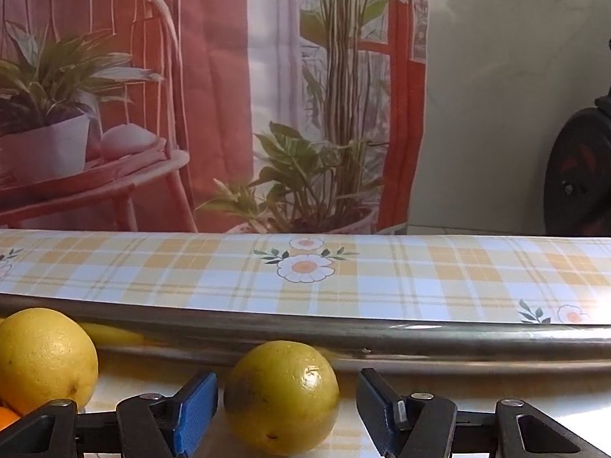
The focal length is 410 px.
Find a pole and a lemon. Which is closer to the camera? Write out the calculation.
Pole: pixel (362, 336), depth ≈ 18.8 cm
Lemon: pixel (282, 397), depth ≈ 14.7 cm
Compare the depths: 14.7 < 18.8
Answer: lemon
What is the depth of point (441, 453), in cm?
7.1
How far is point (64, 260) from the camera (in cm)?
30.6
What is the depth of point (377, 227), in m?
0.888
